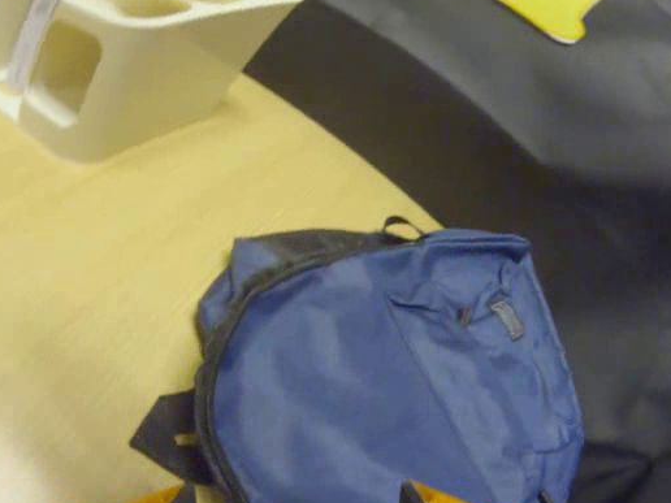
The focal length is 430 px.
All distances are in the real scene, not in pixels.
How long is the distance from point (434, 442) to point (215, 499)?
0.142 metres

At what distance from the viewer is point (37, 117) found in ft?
0.818

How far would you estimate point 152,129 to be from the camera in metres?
0.330

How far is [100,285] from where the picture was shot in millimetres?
228

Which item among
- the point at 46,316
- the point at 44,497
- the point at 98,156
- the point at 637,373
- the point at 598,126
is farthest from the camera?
the point at 637,373

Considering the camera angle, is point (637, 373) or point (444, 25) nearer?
point (444, 25)

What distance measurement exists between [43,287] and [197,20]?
0.226m

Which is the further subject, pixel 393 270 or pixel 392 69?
pixel 392 69

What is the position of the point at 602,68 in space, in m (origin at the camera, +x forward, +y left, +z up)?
(0.400, -0.344, 0.286)

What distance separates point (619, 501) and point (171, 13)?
100.4 centimetres

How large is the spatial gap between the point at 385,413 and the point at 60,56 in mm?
378

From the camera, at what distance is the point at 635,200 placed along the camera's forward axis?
1.500 ft

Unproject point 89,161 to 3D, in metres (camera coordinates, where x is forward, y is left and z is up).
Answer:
(0.281, 0.194, 0.090)

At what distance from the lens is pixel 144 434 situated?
0.575 ft

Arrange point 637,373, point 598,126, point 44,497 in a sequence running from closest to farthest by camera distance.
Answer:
point 44,497, point 598,126, point 637,373

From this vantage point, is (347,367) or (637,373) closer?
(347,367)

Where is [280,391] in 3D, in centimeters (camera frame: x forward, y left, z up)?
(20.6, 2.9, -8.5)

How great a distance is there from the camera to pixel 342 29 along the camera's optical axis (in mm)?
493

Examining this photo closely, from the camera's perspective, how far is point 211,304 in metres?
0.236

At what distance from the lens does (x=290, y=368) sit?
0.716ft

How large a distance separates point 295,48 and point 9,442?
1.955ft

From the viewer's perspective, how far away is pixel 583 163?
1.546ft

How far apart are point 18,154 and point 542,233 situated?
24.54 inches
